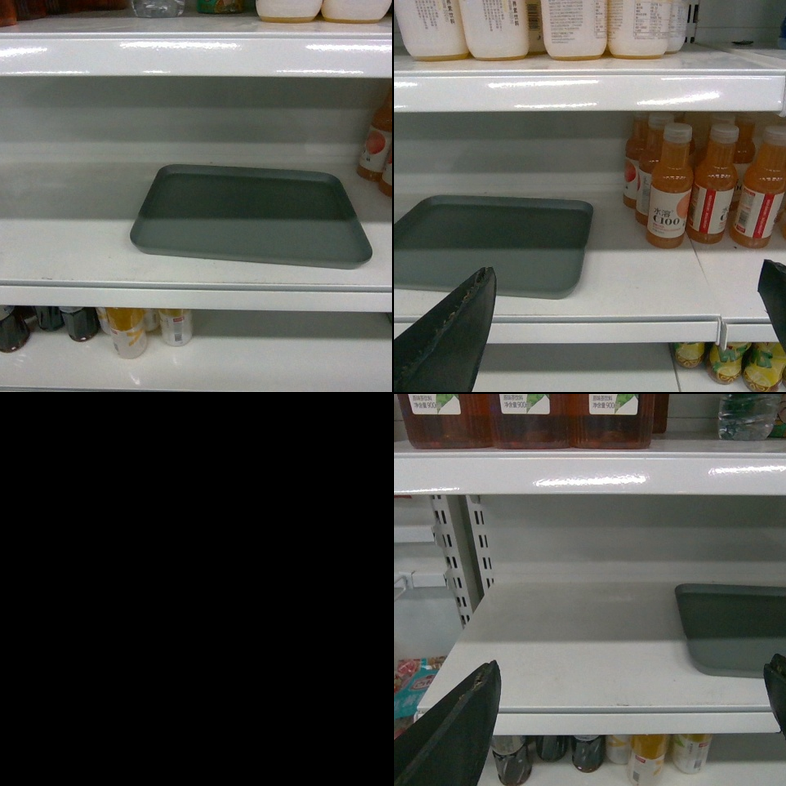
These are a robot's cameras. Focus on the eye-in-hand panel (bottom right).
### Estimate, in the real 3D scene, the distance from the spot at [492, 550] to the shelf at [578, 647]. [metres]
Close to 0.340 metres.

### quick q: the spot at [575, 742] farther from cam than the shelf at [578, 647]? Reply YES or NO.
YES.

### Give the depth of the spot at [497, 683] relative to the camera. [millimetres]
Roughly 106 millimetres.

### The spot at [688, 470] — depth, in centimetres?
Around 25.3 centimetres.

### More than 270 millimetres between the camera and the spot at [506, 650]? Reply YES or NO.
YES.

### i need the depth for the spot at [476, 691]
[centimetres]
It's about 8.5 centimetres away.

